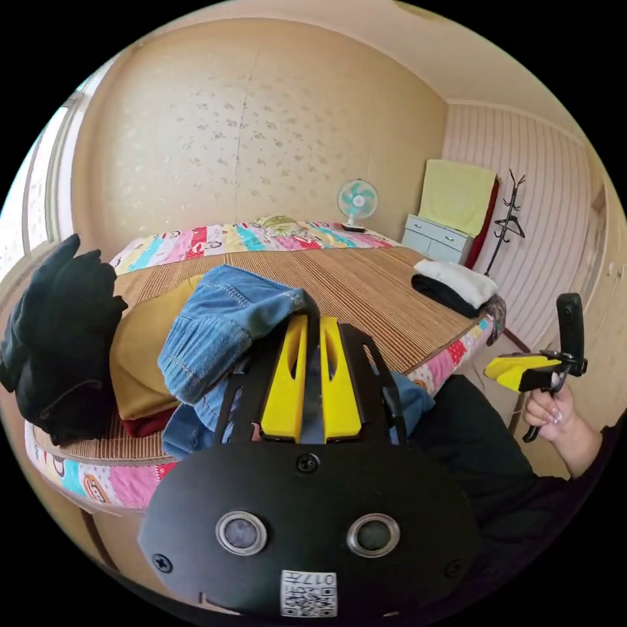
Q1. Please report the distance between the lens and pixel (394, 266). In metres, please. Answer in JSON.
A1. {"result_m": 1.02}

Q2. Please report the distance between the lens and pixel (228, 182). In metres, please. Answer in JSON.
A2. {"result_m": 1.25}

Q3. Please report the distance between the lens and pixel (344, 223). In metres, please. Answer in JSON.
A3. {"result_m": 1.86}

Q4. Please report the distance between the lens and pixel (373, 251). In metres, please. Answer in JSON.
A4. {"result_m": 1.20}

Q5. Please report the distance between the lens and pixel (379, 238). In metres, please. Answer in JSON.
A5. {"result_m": 1.57}

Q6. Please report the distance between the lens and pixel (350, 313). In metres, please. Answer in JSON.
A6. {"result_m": 0.59}

